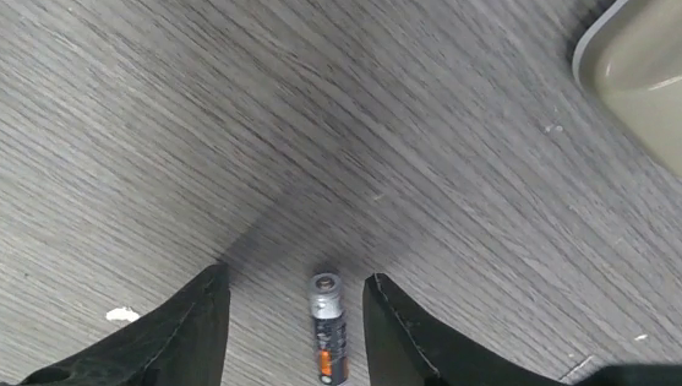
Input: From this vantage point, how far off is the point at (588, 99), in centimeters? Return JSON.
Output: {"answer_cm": 13.8}
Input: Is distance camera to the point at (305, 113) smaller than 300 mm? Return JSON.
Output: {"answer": true}
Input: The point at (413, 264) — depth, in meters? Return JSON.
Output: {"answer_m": 0.157}
